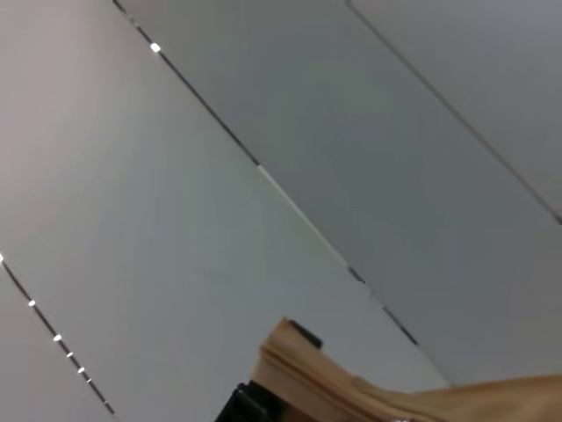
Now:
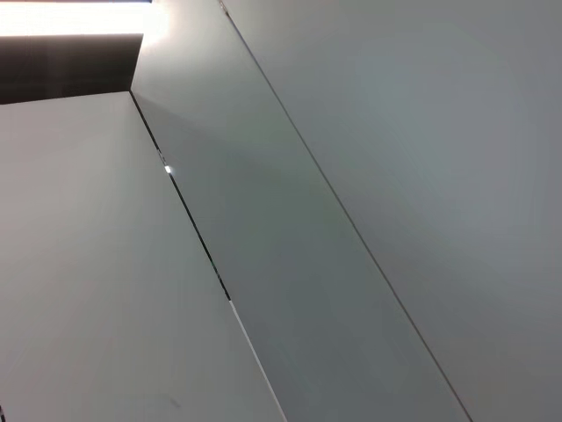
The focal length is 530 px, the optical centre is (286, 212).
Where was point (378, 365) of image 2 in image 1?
[428, 181]
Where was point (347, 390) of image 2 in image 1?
[400, 217]
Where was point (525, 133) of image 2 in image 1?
out of view
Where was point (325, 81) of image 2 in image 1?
out of view
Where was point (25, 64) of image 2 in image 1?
out of view
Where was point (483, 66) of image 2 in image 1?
out of view
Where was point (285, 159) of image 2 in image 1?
out of view
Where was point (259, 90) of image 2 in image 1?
out of view
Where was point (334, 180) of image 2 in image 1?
out of view
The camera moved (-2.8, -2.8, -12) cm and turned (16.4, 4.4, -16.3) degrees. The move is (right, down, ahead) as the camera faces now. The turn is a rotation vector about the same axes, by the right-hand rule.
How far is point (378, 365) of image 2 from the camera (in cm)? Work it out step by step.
Match in image 1: (428, 181)
Lens distortion: small
Corrected for the turn = (428, 181) rotated by (-16.4, -4.4, 16.3) degrees = (371, 369)
Parallax in x = 371 - 378 = -7 px, too small to triangulate
Depth ≈ 73.7 cm
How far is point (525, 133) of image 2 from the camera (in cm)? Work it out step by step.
Match in image 1: out of view, so can't triangulate
Depth ≈ 52.8 cm
